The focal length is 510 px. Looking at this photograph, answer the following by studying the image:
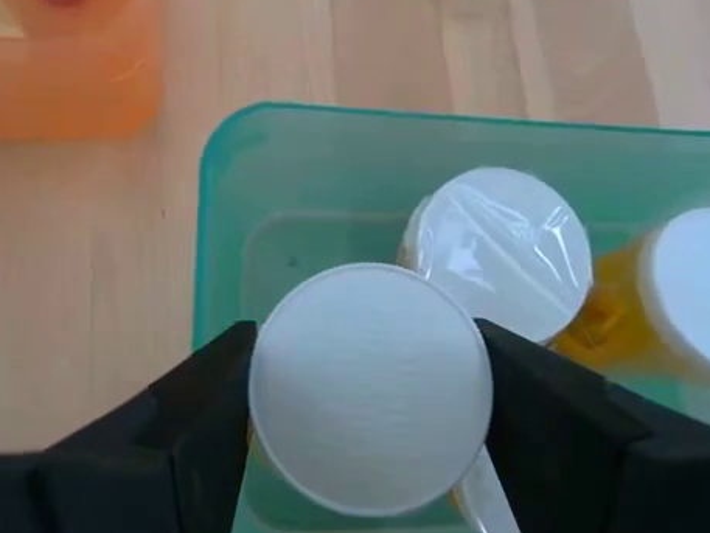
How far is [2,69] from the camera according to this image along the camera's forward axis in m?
0.133

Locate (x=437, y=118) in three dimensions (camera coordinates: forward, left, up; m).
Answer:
(0.135, -0.022, 0.039)

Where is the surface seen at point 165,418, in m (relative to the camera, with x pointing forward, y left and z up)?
(0.063, 0.025, -0.020)

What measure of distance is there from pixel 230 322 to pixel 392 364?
0.097 m

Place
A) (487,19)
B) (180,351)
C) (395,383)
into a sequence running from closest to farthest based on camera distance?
(395,383) < (180,351) < (487,19)

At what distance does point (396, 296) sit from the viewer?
9.5 cm

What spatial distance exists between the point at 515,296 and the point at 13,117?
0.166m

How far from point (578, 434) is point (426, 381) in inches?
1.06

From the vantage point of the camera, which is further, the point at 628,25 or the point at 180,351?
the point at 628,25

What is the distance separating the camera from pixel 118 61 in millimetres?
143

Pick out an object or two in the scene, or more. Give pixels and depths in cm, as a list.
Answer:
- green bin (448,131): 14.0 cm
- white cap (283,389): 8.8 cm

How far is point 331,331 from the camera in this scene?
0.091m

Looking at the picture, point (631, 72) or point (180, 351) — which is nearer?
point (180, 351)

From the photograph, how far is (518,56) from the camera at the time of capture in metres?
0.221

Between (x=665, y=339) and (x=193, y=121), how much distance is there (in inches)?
6.57

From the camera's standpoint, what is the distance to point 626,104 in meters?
0.226

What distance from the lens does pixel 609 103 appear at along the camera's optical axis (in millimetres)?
224

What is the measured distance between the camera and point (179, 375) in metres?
0.077
